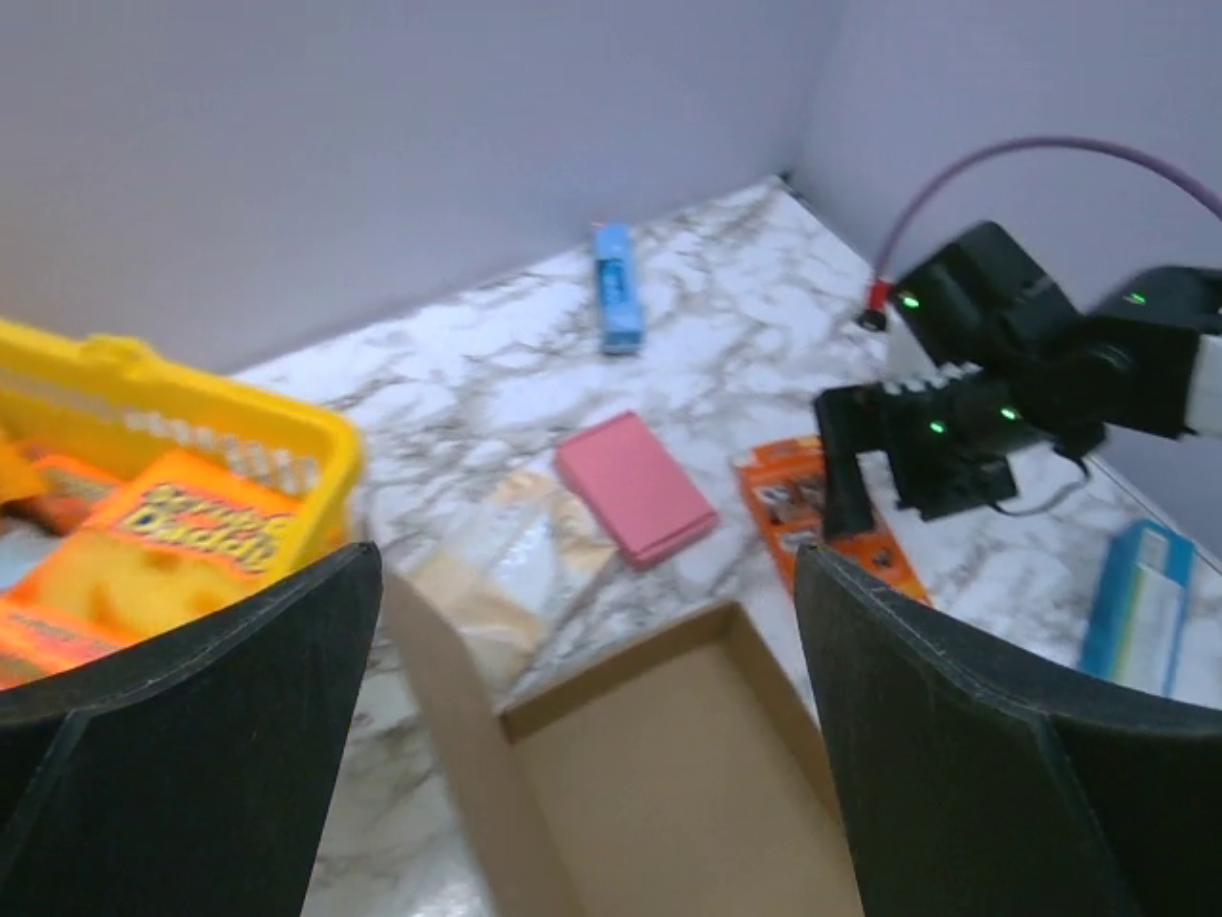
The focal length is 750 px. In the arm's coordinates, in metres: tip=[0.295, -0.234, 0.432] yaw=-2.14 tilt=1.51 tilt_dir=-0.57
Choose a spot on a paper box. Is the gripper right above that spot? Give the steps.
Paper box: pixel (655, 784)
Going straight down, the gripper lands at: (548, 857)
Offset right in the image ≈ 0.074 m
Offset up in the image ≈ 0.055 m
Image right, in the arm's axes = (cos(yaw), sin(yaw)) = (cos(-2.14), sin(-2.14)) = (-0.539, -0.842)
Image up, in the arm's axes = (-sin(yaw), cos(yaw)) = (0.842, -0.539)
Move = offset right * image right + offset up * image up = 0.074 * (-0.539, -0.842) + 0.055 * (0.842, -0.539) = (0.006, -0.092) m
Goal = tip + move = (0.295, -0.234) + (0.006, -0.092) = (0.301, -0.326) m
Length of the move = sqrt(0.006^2 + (-0.092)^2) = 0.092 m
Lined up (within 0.02 m)? 0.092 >= 0.02, so no
